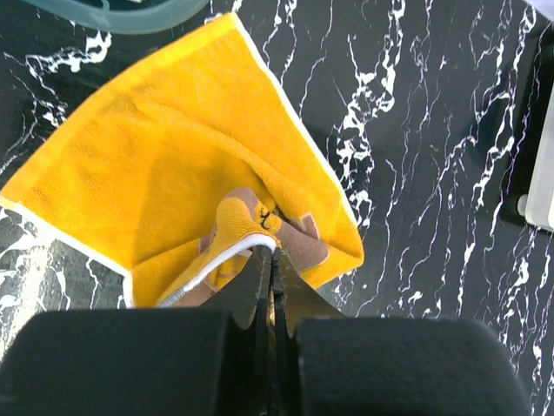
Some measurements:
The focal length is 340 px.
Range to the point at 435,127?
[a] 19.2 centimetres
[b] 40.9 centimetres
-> b
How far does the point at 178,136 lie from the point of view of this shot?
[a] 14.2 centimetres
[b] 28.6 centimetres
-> b
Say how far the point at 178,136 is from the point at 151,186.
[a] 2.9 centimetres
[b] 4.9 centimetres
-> b
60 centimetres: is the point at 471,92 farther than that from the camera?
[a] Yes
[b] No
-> b
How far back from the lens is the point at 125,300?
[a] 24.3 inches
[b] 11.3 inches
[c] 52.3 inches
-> b
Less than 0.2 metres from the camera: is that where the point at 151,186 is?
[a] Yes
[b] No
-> b
